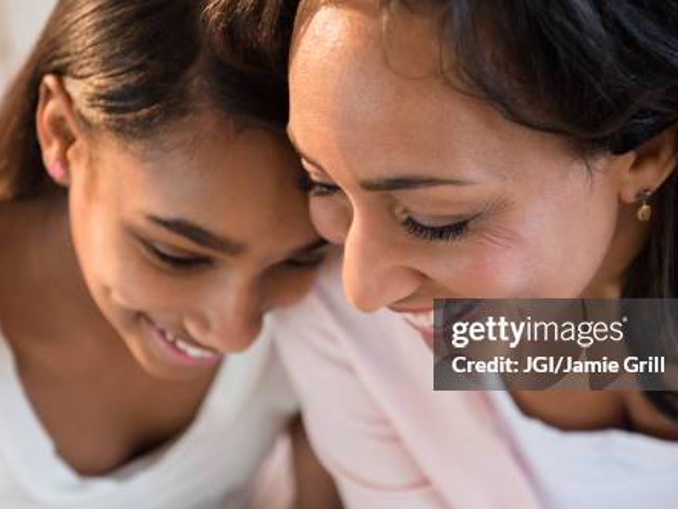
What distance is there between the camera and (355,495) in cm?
99

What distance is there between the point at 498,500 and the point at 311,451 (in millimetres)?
278

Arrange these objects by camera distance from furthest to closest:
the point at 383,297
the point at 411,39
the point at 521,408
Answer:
the point at 521,408, the point at 383,297, the point at 411,39

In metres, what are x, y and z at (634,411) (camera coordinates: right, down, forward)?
(0.25, 0.13, 0.89)

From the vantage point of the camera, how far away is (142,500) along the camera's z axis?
1.02 m

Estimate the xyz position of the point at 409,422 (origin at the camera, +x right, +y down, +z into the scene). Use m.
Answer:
(0.06, 0.15, 0.93)

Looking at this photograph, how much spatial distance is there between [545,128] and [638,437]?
0.35 m

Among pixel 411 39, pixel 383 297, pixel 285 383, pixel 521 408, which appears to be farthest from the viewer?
pixel 285 383

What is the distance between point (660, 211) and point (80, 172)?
434mm

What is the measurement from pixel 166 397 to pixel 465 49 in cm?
56

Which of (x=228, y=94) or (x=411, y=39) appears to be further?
(x=228, y=94)

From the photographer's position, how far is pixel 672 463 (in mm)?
866

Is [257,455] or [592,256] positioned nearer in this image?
[592,256]

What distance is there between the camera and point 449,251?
2.25ft

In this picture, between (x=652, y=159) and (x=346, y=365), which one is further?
(x=346, y=365)

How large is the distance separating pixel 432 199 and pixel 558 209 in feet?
0.27

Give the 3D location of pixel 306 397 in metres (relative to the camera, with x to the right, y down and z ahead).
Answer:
(-0.03, 0.13, 1.00)

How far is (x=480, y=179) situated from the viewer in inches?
24.7

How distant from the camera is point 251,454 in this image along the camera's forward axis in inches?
42.1

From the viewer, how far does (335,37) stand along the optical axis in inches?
24.2

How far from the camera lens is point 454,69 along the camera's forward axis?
0.59m

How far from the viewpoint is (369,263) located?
2.25ft

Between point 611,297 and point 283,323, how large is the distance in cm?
31
